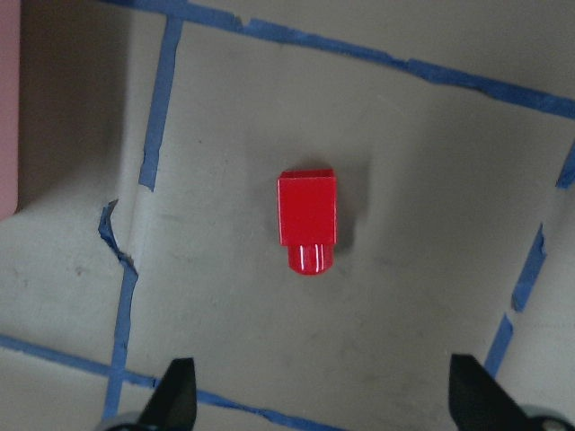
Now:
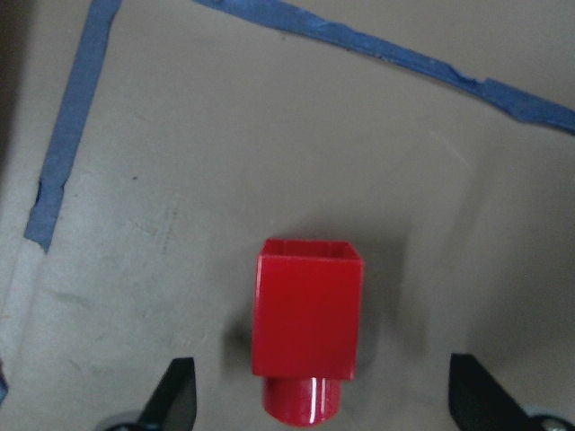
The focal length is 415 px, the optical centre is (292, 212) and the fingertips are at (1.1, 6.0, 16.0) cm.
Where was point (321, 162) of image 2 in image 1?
[311, 122]
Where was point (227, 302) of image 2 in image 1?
[263, 211]
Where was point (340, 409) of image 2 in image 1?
[334, 266]
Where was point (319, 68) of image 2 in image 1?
[304, 63]
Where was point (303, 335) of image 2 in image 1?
[306, 221]
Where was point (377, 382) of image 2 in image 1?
[358, 252]
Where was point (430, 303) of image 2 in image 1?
[384, 201]
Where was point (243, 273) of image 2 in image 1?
[270, 193]
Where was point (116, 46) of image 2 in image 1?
[180, 62]
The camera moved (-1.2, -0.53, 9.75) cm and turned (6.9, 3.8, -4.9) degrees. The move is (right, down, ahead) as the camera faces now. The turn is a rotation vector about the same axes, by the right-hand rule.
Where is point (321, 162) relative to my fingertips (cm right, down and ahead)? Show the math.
In image 1: (311, 122)
Lens distortion: small
With the camera's turn undone = (311, 122) rotated by (-6.9, -3.8, 4.9) degrees = (289, 174)
Shift in x = 289 - 321 = -32 px
Pixels from centre = 289 - 292 = -3 px
Depth = (focal length × move right - pixels from centre × move ahead) / shift = (415 × (-1.2) - (-3) × 9.75) / (-32) = (-498 - (-29.25)) / (-32) = -468.75 / (-32) = 14.6 cm
Right of the camera = (x - centre x) × depth / focal length = (321 - 292) × 14.6 / 415 = 1.0 cm
Down from the camera = (y - centre y) × depth / focal length = (162 - 212) × 14.6 / 415 = -1.8 cm
From the fingertips = (right, down, depth) - fingertips = (1.0, -1.8, 14.6) - (1.1, 6.0, 16.0) = (-0.1, -7.8, -1.4) cm
Between the fingers? no
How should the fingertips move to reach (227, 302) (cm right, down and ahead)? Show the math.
In image 1: (263, 211)
Lens distortion: small
With the camera's turn undone = (263, 211) rotated by (-6.9, -3.8, 4.9) degrees = (233, 258)
Shift in y = 258 - 302 = -44 px
Pixels from centre = 258 - 212 = 46 px
Depth = (focal length × move down - pixels from centre × move ahead) / shift = (415 × (-0.53) - 46 × 9.75) / (-44) = (-219.95 - 448.5) / (-44) = -668.45 / (-44) = 15.2 cm
Right of the camera = (x - centre x) × depth / focal length = (227 - 292) × 15.2 / 415 = -2.4 cm
Down from the camera = (y - centre y) × depth / focal length = (302 - 212) × 15.2 / 415 = 3.3 cm
From the fingertips = (right, down, depth) - fingertips = (-2.4, 3.3, 15.2) - (1.1, 6.0, 16.0) = (-3.5, -2.7, -0.8) cm
Between the fingers? no
